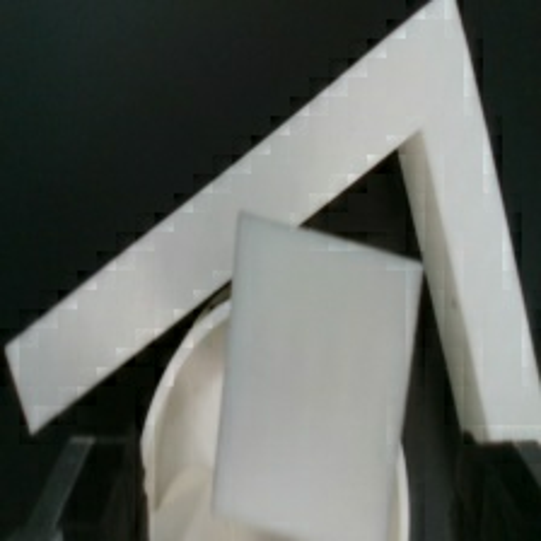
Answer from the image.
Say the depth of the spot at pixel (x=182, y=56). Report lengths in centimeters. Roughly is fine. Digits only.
16

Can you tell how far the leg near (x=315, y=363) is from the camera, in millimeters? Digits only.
72

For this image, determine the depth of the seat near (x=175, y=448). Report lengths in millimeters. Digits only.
161

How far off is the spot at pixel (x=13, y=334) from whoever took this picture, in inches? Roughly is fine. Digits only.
7

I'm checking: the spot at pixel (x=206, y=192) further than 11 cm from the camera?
Yes.

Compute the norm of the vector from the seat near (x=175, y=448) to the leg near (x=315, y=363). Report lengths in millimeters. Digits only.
107

